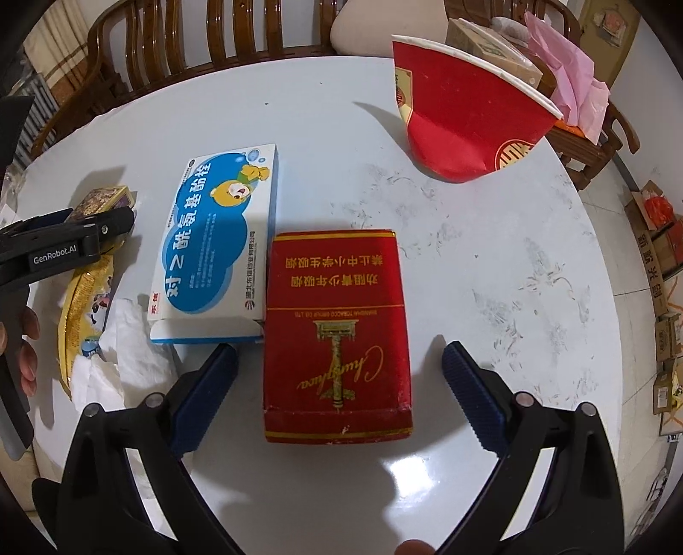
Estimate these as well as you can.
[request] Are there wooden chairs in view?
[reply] Yes, there are wooden chairs with slatted backs behind the table.
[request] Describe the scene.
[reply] A gripper reaches over a white table toward a red cigarette pack, which sits beside a blue-and-white medicine box. A red paper container is at the back of the table, and snack wrappers and crumpled tissue lie on the left. Wooden chairs stand around the table, and a second gripper device is held at the left edge.
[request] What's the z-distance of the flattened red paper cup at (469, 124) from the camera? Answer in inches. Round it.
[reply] 5 inches
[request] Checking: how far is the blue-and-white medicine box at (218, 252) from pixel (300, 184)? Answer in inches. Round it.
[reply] 3 inches
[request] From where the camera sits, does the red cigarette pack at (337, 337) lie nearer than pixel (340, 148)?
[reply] yes
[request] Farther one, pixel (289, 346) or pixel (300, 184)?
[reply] pixel (300, 184)
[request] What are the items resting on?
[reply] They are resting on a glossy white table with a faint grey pattern.
